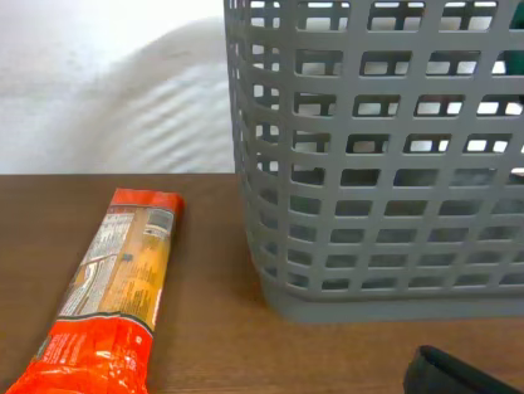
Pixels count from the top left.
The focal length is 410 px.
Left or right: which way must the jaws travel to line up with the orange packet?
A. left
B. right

A. left

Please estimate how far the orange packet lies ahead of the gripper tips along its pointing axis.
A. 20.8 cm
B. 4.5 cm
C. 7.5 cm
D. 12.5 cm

D. 12.5 cm

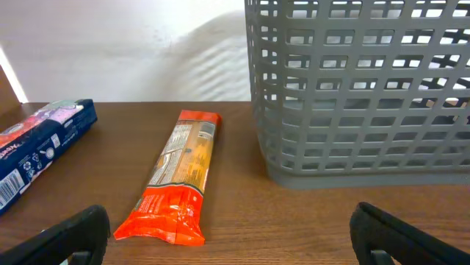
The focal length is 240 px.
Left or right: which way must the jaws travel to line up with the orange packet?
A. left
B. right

A. left

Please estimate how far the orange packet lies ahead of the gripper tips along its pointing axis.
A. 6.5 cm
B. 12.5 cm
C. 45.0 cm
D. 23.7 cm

B. 12.5 cm

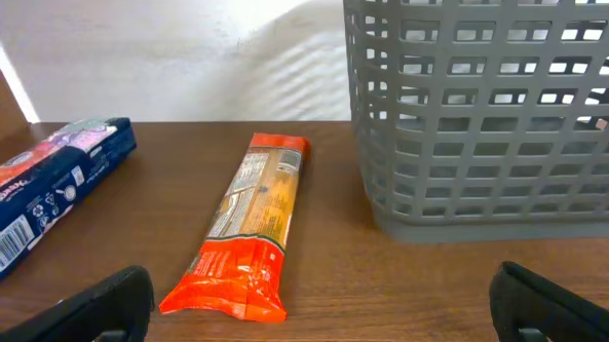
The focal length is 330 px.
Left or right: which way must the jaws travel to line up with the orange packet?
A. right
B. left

B. left

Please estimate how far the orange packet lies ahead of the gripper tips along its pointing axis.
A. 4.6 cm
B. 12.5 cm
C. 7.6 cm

B. 12.5 cm

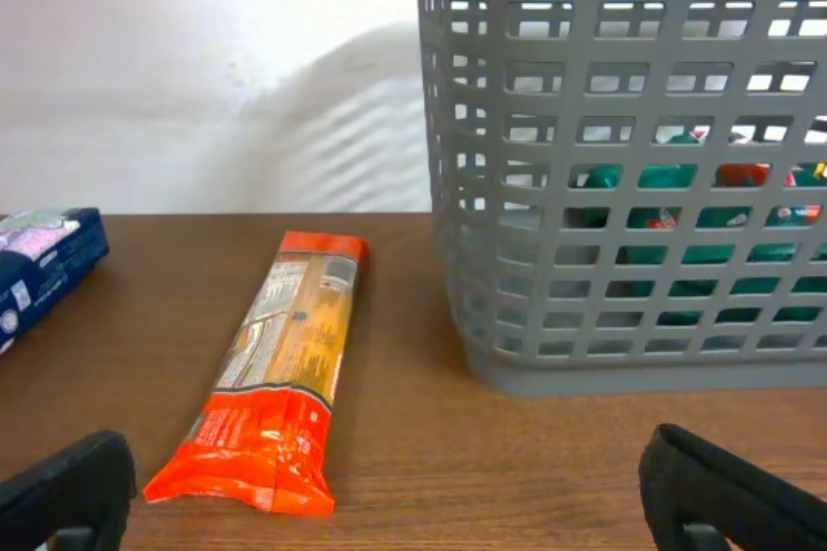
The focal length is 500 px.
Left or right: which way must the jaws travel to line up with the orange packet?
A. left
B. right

A. left

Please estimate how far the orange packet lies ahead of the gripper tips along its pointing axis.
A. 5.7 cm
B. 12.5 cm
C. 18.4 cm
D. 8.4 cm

B. 12.5 cm

